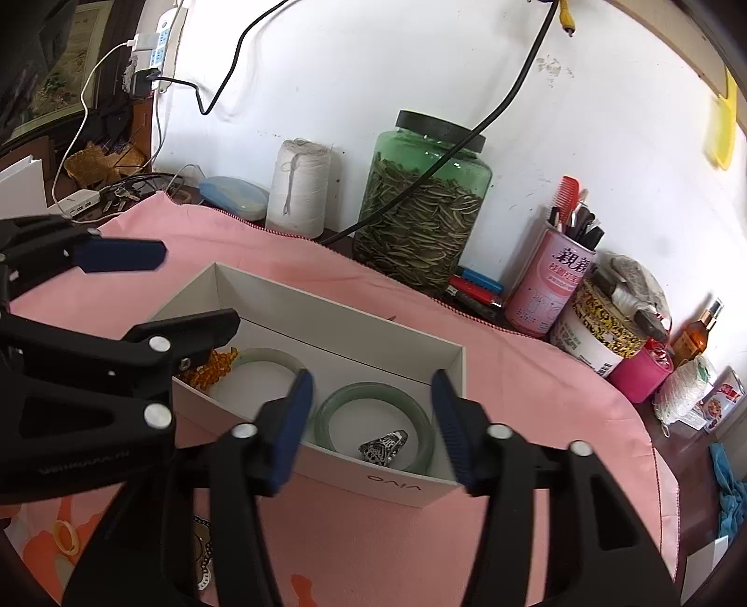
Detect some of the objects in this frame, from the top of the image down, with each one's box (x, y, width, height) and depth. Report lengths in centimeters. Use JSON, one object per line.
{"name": "green plastic jar", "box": [353, 110, 139, 186], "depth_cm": 25.2}
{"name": "white thread spool", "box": [266, 139, 65, 100], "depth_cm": 29.9}
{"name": "red comb", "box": [553, 176, 27, 49], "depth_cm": 23.8}
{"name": "pink can", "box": [505, 224, 91, 113], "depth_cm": 23.0}
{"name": "white box", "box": [154, 264, 311, 244], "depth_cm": 19.7}
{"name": "green jade bangle", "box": [232, 348, 74, 26], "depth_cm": 18.3}
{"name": "green jade bangle", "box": [314, 382, 121, 93], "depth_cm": 18.1}
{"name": "silver ring", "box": [359, 430, 50, 37], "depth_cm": 13.9}

